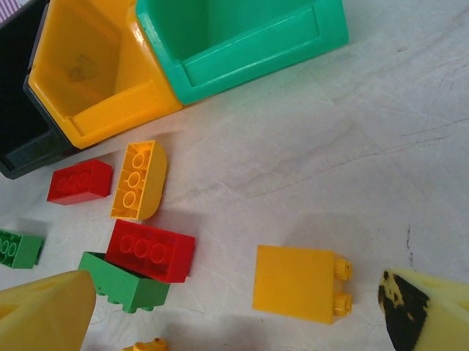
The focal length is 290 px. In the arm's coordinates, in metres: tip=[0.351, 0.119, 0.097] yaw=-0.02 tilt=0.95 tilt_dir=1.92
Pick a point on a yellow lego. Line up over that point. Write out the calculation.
Yellow lego: pixel (298, 283)
Going straight down, the gripper lands at: (286, 288)
Offset right in the picture ≈ 0.006 m
Offset up in the picture ≈ 0.002 m
Picture right, in the arm's axes = (cos(yaw), sin(yaw)) = (cos(-0.02), sin(-0.02)) = (1.000, -0.020)
Picture up, in the arm's axes = (-sin(yaw), cos(yaw)) = (0.020, 1.000)
Move = offset right · picture right + offset up · picture up = 0.006 · (1.000, -0.020) + 0.002 · (0.020, 1.000) = (0.006, 0.002) m
Target = tip + move = (0.351, 0.119) + (0.006, 0.002) = (0.357, 0.121) m
Distance to move = √(0.006² + 0.002²) = 0.006 m
Already lined up (within 0.02 m)? 0.006 < 0.02, so yes
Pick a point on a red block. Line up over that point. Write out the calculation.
Red block: pixel (157, 254)
Going straight down, the gripper lands at: (286, 288)
Offset right in the picture ≈ -0.093 m
Offset up in the picture ≈ 0.024 m
Picture right, in the arm's axes = (cos(yaw), sin(yaw)) = (cos(-0.02), sin(-0.02)) = (1.000, -0.020)
Picture up, in the arm's axes = (-sin(yaw), cos(yaw)) = (0.020, 1.000)
Move = offset right · picture right + offset up · picture up = -0.093 · (1.000, -0.020) + 0.024 · (0.020, 1.000) = (-0.093, 0.026) m
Target = tip + move = (0.351, 0.119) + (-0.093, 0.026) = (0.258, 0.145) m
Distance to move = √((-0.093)² + 0.026²) = 0.097 m
Already lined up (within 0.02 m)? 0.097 ≥ 0.02, so no
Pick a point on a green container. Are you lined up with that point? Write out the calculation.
Green container: pixel (225, 55)
Going straight down, the gripper lands at: (286, 288)
Offset right in the picture ≈ -0.025 m
Offset up in the picture ≈ 0.146 m
Picture right, in the arm's axes = (cos(yaw), sin(yaw)) = (cos(-0.02), sin(-0.02)) = (1.000, -0.020)
Picture up, in the arm's axes = (-sin(yaw), cos(yaw)) = (0.020, 1.000)
Move = offset right · picture right + offset up · picture up = -0.025 · (1.000, -0.020) + 0.146 · (0.020, 1.000) = (-0.022, 0.146) m
Target = tip + move = (0.351, 0.119) + (-0.022, 0.146) = (0.329, 0.265) m
Distance to move = √((-0.022)² + 0.146²) = 0.148 m
Lined up (within 0.02 m)? 0.148 ≥ 0.02, so no
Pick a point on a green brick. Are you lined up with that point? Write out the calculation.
Green brick: pixel (129, 289)
Going straight down, the gripper lands at: (286, 288)
Offset right in the picture ≈ -0.105 m
Offset up in the picture ≈ 0.002 m
Picture right, in the arm's axes = (cos(yaw), sin(yaw)) = (cos(-0.02), sin(-0.02)) = (1.000, -0.020)
Picture up, in the arm's axes = (-sin(yaw), cos(yaw)) = (0.020, 1.000)
Move = offset right · picture right + offset up · picture up = -0.105 · (1.000, -0.020) + 0.002 · (0.020, 1.000) = (-0.105, 0.004) m
Target = tip + move = (0.351, 0.119) + (-0.105, 0.004) = (0.246, 0.123) m
Distance to move = √((-0.105)² + 0.004²) = 0.105 m
Lined up (within 0.02 m)? 0.105 ≥ 0.02, so no
